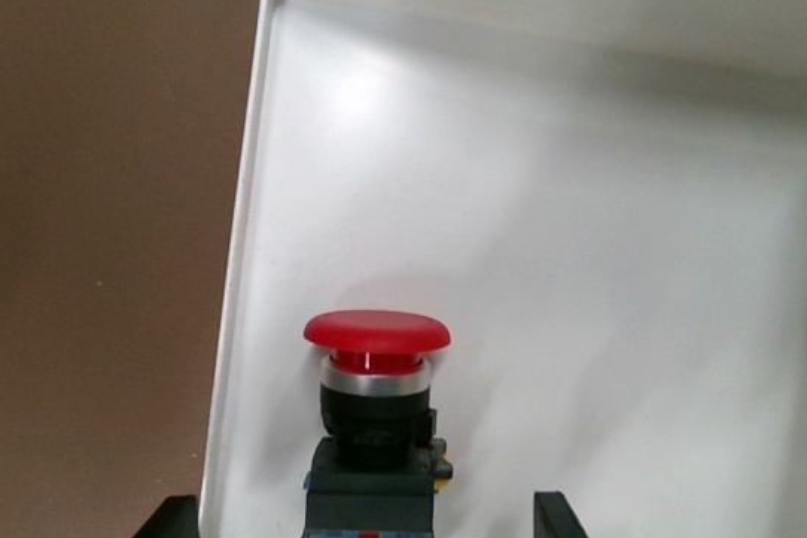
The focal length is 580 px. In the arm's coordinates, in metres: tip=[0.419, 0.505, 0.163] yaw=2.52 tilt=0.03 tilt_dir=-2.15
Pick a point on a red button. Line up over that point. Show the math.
Red button: at (368, 340)
Going straight down, the gripper lands at: (365, 504)
Offset right in the picture ≈ 0.002 m
Offset up in the picture ≈ 0.050 m
Picture right, in the arm's axes = (cos(yaw), sin(yaw)) = (cos(2.52), sin(2.52)) = (-0.813, 0.582)
Picture up, in the arm's axes = (-sin(yaw), cos(yaw)) = (-0.582, -0.813)
Move = offset right * picture right + offset up * picture up = 0.002 * (-0.813, 0.582) + 0.050 * (-0.582, -0.813) = (-0.031, -0.039) m
Goal = tip + move = (0.419, 0.505) + (-0.031, -0.039) = (0.388, 0.466) m
Distance to move = sqrt((-0.031)^2 + (-0.039)^2) = 0.050 m
Lined up before the move (within 0.02 m)? 0.050 >= 0.02, so no
